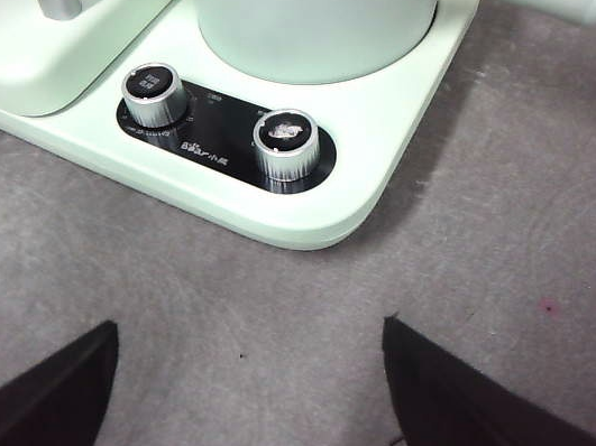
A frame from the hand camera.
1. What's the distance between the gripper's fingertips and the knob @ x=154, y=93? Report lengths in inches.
7.6 inches.
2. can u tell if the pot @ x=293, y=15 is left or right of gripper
Right.
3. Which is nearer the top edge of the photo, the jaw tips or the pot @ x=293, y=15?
The pot @ x=293, y=15.
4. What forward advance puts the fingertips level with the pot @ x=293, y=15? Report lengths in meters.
0.174 meters.
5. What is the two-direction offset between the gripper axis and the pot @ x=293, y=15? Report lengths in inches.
0.9 inches right, 2.9 inches up.
